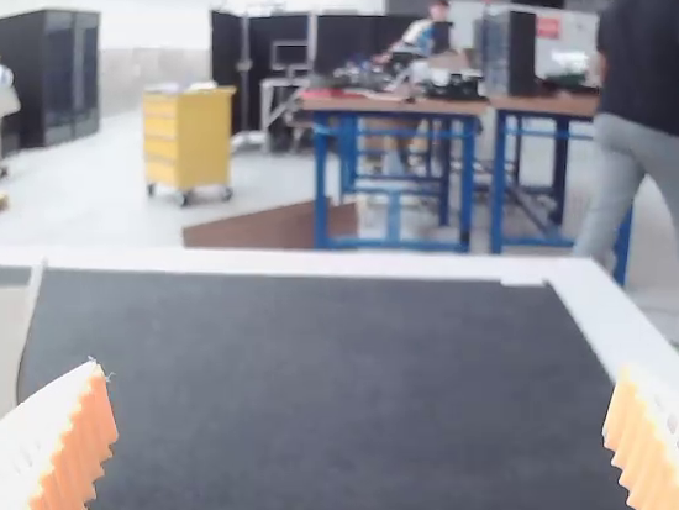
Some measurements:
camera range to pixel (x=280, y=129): 7.15 meters
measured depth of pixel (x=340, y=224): 3.29 meters
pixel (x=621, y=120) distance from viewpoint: 2.38 meters
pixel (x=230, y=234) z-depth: 2.87 meters
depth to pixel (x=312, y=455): 0.55 meters
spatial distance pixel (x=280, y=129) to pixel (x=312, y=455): 6.80 meters
